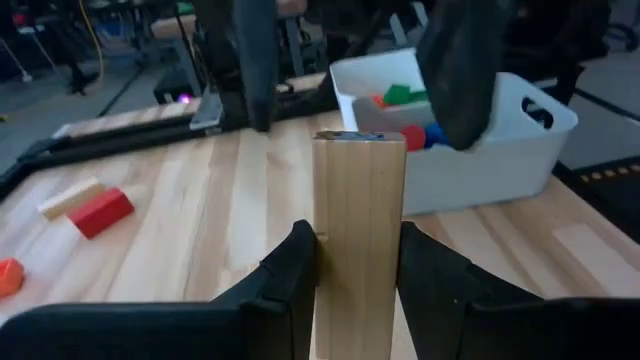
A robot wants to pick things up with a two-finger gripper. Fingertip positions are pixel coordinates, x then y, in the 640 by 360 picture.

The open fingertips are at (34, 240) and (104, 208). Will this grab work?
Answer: No

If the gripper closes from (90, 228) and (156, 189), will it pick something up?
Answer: No

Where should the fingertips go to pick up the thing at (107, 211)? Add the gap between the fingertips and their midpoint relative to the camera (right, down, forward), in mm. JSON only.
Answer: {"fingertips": [[72, 233], [138, 201]], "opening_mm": 78, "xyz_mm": [-269, 43, 398]}

